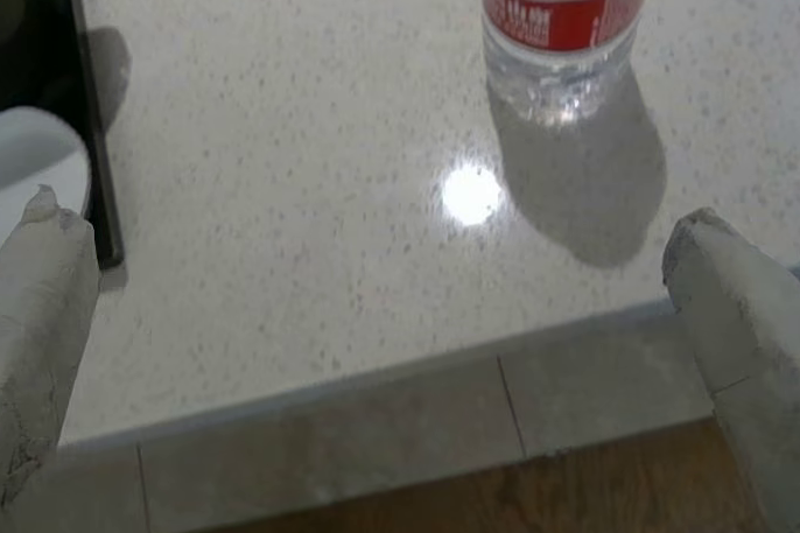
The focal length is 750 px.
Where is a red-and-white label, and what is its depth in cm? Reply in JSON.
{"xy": [549, 26], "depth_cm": 26.8}
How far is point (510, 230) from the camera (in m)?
0.333
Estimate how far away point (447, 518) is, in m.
1.152
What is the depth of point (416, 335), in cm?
32.9
